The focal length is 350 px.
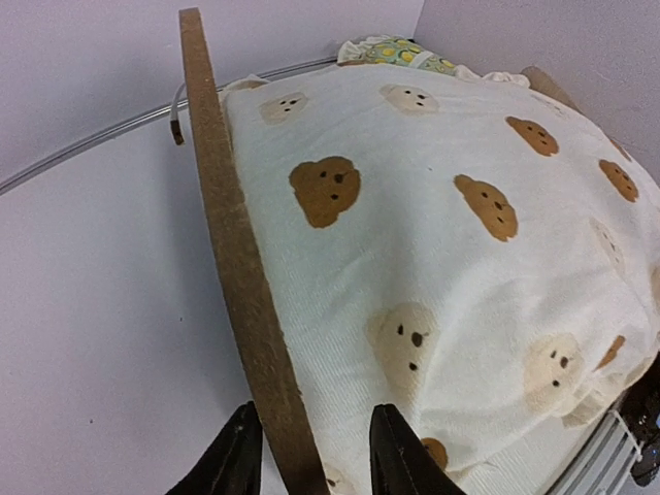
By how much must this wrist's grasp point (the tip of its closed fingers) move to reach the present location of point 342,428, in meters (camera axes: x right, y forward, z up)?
(0.010, 0.038, -0.024)

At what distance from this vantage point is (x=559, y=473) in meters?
0.28

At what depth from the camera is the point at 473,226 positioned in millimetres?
145

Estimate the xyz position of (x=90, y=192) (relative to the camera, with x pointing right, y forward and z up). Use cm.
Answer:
(-31.3, 40.5, 6.8)

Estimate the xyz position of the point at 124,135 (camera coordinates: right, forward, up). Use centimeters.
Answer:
(-30.0, 46.3, 16.3)

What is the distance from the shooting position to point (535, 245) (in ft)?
0.47

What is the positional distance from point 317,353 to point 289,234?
0.05 m

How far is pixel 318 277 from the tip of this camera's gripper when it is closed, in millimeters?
60

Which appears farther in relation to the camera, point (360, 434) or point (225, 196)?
point (360, 434)

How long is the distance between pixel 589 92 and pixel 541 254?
1.685ft

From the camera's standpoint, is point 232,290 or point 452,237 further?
point 452,237

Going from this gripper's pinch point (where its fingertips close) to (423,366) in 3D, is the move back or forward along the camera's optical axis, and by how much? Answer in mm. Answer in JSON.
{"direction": "forward", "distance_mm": 30}

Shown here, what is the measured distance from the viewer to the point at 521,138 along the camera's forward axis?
18.3cm

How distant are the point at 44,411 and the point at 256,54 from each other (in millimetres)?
604

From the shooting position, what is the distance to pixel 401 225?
0.491 feet

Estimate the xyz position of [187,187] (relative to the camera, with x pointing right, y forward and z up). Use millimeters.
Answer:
(-170, 423, 70)

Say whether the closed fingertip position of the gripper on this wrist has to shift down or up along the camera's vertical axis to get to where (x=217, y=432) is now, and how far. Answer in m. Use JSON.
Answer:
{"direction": "down", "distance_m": 0.125}

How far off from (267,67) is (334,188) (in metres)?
0.52

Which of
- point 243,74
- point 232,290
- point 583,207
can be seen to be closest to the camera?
point 232,290

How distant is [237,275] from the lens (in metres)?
0.09

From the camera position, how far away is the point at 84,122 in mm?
443

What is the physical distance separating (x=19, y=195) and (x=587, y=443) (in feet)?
2.77

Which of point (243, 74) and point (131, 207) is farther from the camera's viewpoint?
point (243, 74)

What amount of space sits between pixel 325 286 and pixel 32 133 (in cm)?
54.4

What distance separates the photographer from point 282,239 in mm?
146

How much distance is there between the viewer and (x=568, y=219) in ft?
0.49

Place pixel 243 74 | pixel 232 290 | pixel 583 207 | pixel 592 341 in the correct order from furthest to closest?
pixel 243 74 > pixel 583 207 > pixel 592 341 > pixel 232 290
